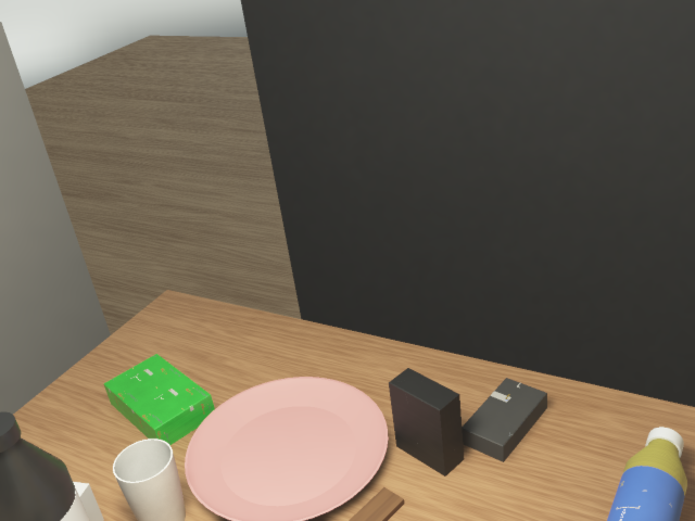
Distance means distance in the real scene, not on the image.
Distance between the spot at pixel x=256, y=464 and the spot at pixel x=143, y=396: 16 centimeters
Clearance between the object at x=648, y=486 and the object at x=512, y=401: 10 centimeters
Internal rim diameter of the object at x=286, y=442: 20 centimeters
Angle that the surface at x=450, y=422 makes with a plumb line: 0 deg
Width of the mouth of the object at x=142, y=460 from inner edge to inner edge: 5 centimeters
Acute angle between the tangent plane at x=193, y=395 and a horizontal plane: 1 deg
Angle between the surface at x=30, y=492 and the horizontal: 63 deg
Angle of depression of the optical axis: 30 deg
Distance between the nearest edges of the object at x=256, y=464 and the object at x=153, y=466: 1 centimeter
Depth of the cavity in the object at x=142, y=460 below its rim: 7 centimeters
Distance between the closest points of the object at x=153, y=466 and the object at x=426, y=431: 21 centimeters
